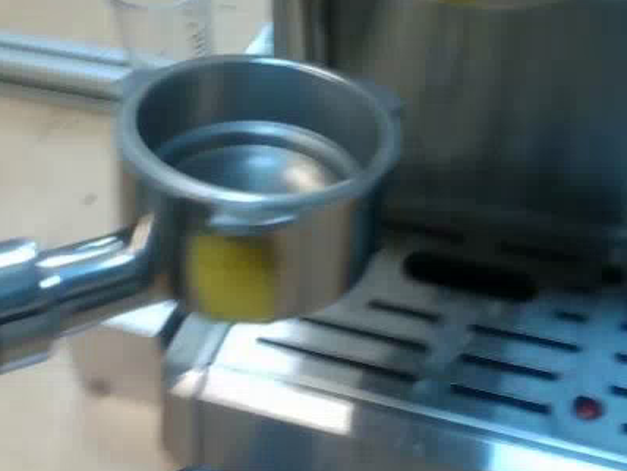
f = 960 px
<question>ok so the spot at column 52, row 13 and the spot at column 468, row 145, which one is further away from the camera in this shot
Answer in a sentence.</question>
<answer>From the camera's viewpoint, the farther of the spot at column 52, row 13 and the spot at column 468, row 145 is the spot at column 52, row 13.</answer>
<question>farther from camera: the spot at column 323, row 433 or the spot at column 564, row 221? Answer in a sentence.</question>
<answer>Of the spot at column 323, row 433 and the spot at column 564, row 221, the one with the larger depth is the spot at column 564, row 221.</answer>
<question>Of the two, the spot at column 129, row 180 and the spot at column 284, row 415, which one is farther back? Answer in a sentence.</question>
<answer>For the spot at column 129, row 180 versus the spot at column 284, row 415, the deeper object is the spot at column 284, row 415.</answer>
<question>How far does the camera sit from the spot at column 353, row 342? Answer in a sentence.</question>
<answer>From the viewpoint of this photo, the spot at column 353, row 342 is 37.7 cm away.</answer>
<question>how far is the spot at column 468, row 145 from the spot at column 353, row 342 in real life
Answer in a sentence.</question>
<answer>The distance from the spot at column 353, row 342 to the spot at column 468, row 145 is 9.9 cm.</answer>
